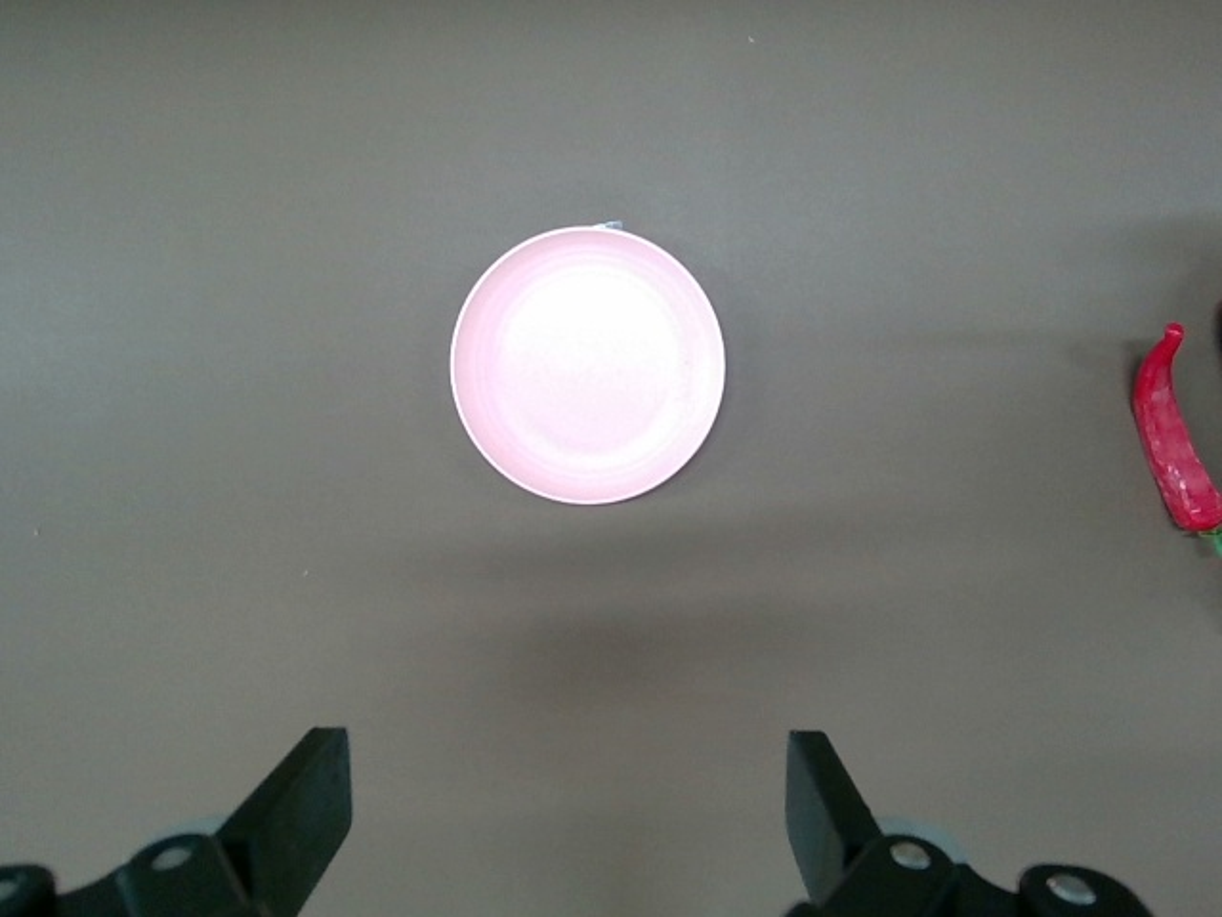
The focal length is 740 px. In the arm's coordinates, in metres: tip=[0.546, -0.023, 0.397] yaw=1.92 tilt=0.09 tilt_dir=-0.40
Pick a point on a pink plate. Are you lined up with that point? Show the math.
Pink plate: at (587, 363)
Spot straight below the gripper: (634, 471)
Offset right in the picture ~ -0.034 m
Offset up in the picture ~ 0.079 m
Picture right, in the arm's axes = (cos(yaw), sin(yaw)) = (cos(1.92), sin(1.92)) = (-0.342, 0.940)
Picture up, in the arm's axes = (-sin(yaw), cos(yaw)) = (-0.940, -0.342)
Move = offset right * picture right + offset up * picture up = -0.034 * (-0.342, 0.940) + 0.079 * (-0.940, -0.342) = (-0.063, -0.059) m
New position = tip + move = (0.546, -0.023) + (-0.063, -0.059) = (0.483, -0.082) m
Distance to move = sqrt((-0.063)**2 + (-0.059)**2) = 0.086 m
Lined up (within 0.02 m)? 0.086 >= 0.02, so no
